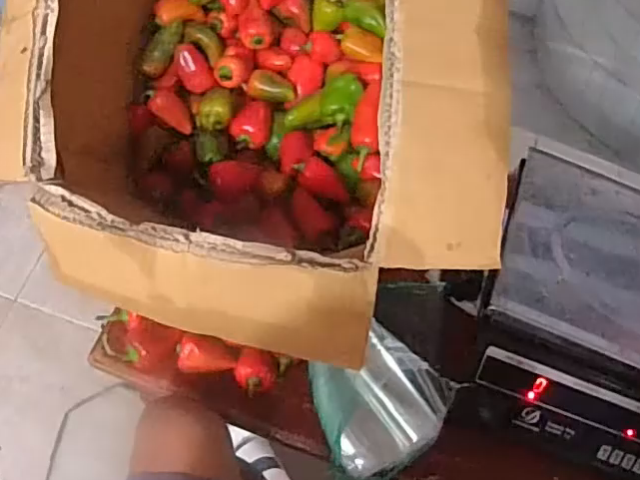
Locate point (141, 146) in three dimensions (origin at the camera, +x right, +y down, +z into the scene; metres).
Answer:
(-0.209, -0.115, 0.707)

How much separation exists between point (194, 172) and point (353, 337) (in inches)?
11.32

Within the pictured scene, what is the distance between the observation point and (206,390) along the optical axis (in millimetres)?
639

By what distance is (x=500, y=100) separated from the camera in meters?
0.451

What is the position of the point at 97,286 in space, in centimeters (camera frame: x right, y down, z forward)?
(-19.8, 3.9, 52.4)

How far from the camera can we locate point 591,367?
0.577 m

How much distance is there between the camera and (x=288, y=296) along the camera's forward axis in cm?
46.0

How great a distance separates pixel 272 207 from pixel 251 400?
0.688 ft

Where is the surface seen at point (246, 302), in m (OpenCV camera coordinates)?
(-0.058, 0.049, 0.475)

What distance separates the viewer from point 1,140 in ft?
1.712

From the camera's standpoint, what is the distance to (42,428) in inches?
41.11

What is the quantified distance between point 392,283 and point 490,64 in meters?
0.331

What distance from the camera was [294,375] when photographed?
64.3 centimetres

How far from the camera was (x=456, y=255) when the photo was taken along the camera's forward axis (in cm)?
46.0

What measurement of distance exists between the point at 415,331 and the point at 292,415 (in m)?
0.171

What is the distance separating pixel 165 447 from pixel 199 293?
0.165 metres

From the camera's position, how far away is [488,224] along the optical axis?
0.462 meters
